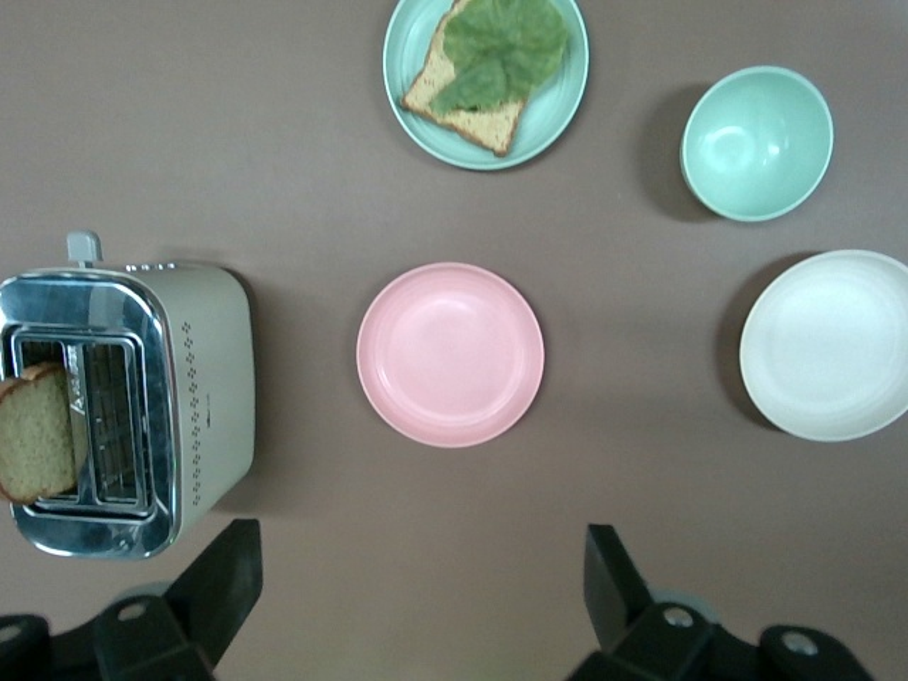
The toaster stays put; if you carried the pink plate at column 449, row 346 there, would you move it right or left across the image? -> left
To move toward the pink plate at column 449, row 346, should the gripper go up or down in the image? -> up
